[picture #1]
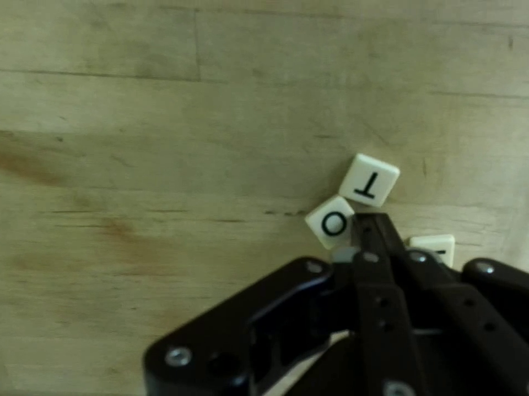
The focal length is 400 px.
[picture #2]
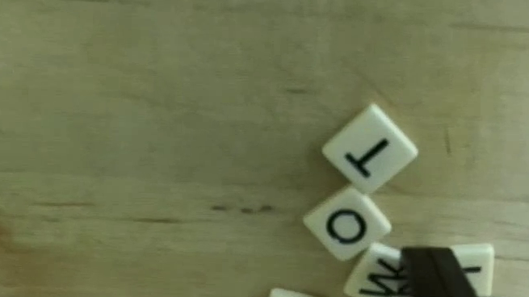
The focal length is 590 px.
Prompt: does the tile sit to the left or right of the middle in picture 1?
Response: right

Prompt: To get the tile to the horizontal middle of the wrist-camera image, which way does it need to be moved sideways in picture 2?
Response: left

